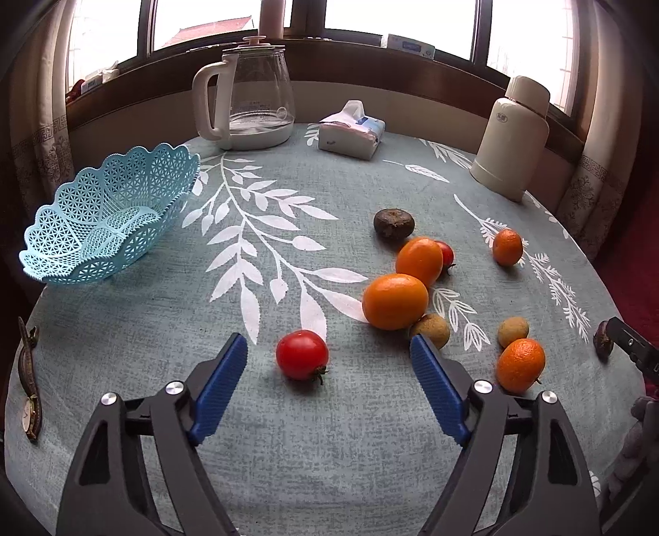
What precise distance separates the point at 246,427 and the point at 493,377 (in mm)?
168

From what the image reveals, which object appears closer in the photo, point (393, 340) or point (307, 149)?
point (393, 340)

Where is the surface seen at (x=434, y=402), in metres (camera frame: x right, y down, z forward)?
(0.041, 0.050, 0.082)

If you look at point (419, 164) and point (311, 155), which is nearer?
point (311, 155)

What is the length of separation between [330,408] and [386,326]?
63 mm

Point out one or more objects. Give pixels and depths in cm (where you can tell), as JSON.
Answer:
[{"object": "large orange", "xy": [394, 302], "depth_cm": 15.0}, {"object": "red tomato", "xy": [302, 355], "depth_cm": 12.8}, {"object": "desk", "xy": [288, 454], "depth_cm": 10.4}, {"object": "blue basket", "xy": [107, 219]}]

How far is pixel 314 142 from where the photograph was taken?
16.35 inches

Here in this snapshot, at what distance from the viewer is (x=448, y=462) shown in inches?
3.97

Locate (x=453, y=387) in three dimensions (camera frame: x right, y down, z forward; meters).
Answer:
(0.043, 0.040, 0.072)

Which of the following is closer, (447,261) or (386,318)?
(386,318)

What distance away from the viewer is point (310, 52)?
436mm

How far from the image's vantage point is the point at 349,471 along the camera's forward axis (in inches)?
3.93

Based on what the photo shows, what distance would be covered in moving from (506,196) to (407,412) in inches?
17.37

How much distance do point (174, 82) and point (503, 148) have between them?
30.71 inches

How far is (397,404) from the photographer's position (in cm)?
13.0

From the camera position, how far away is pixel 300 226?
23.9 cm

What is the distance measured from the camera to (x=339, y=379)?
141mm

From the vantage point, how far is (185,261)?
195 millimetres
